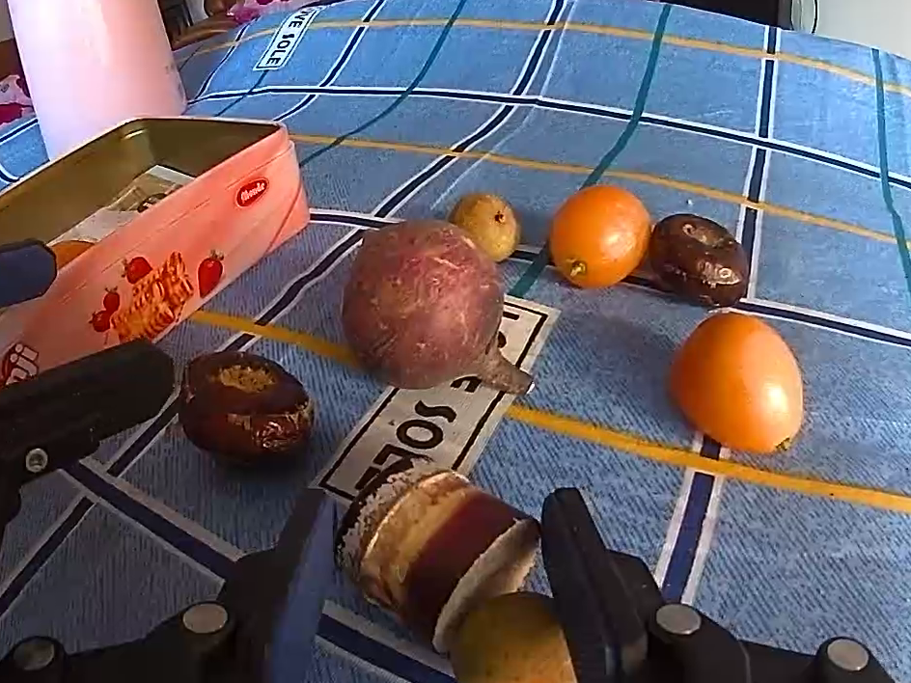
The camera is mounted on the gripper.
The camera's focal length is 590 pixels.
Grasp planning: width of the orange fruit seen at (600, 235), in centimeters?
3 centimeters
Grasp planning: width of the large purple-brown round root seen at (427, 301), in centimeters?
4 centimeters
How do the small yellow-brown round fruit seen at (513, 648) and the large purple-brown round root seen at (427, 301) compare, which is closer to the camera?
The small yellow-brown round fruit
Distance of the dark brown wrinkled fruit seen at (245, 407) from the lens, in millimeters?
146 millimeters
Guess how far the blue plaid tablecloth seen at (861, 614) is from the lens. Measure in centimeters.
10 centimeters
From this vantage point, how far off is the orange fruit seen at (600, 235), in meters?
0.19 meters
